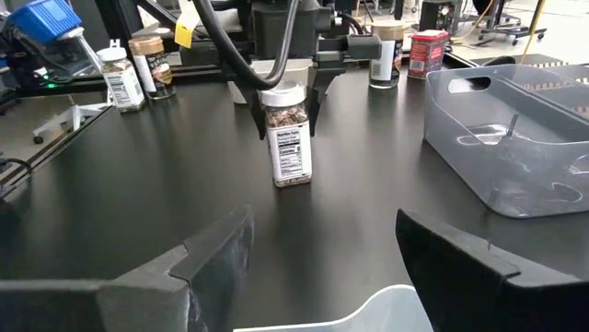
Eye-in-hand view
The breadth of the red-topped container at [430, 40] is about 68 mm.
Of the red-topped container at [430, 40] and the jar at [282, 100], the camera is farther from the red-topped container.
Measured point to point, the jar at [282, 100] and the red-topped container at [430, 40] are 444 mm apart.
